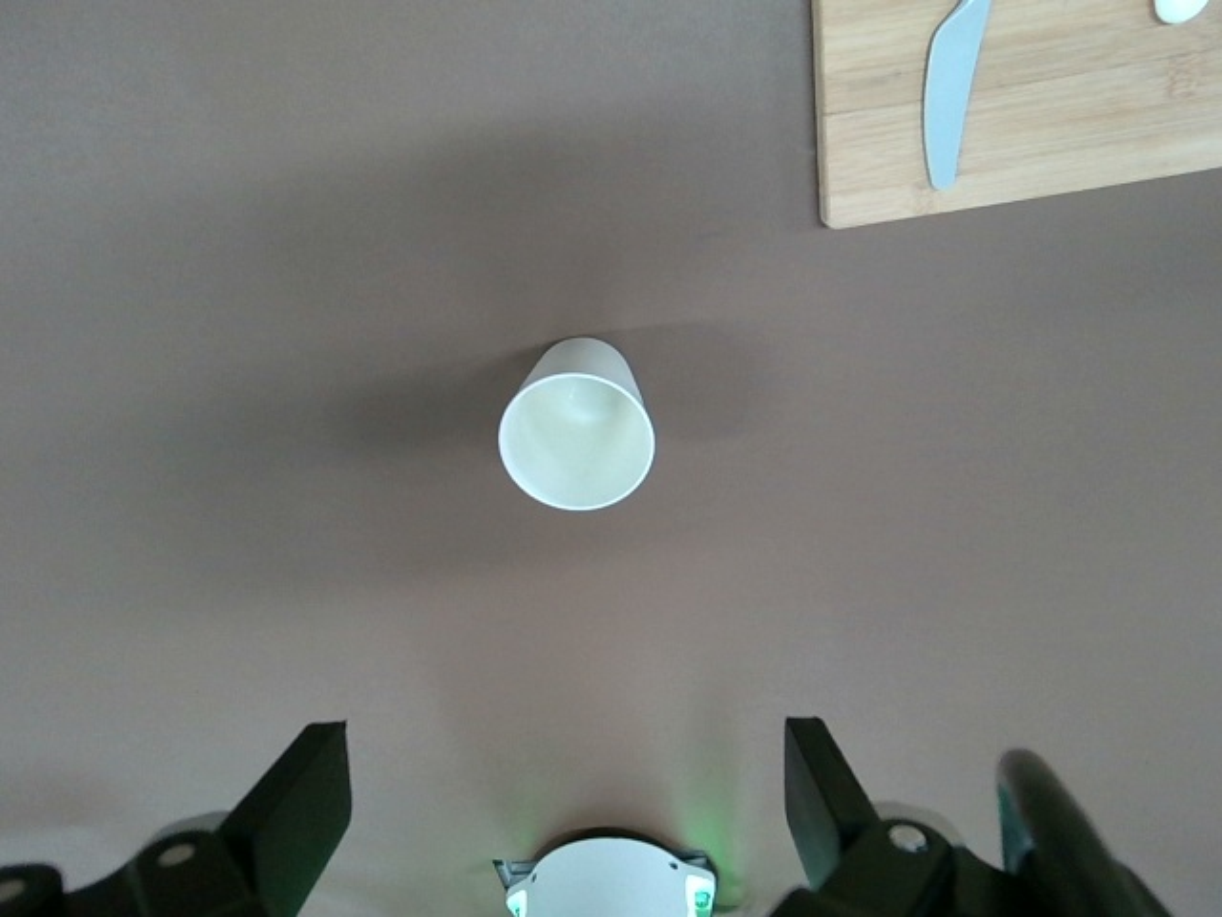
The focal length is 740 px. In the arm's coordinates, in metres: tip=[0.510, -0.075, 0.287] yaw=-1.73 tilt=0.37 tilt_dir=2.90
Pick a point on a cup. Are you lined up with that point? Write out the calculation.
Cup: at (575, 425)
Where the gripper would land: (602, 371)
Offset right in the image ~ -0.018 m
Offset up in the image ~ -0.056 m
Image right, in the arm's axes = (cos(yaw), sin(yaw)) = (cos(-1.73), sin(-1.73)) = (-0.159, -0.987)
Image up, in the arm's axes = (-sin(yaw), cos(yaw)) = (0.987, -0.159)
Move = offset right * image right + offset up * image up = -0.018 * (-0.159, -0.987) + (-0.056) * (0.987, -0.159) = (-0.052, 0.027) m
Goal = tip + move = (0.510, -0.075) + (-0.052, 0.027) = (0.458, -0.048) m
Distance to move = sqrt((-0.052)**2 + 0.027**2) = 0.059 m
Lined up (within 0.02 m)? 0.059 >= 0.02, so no
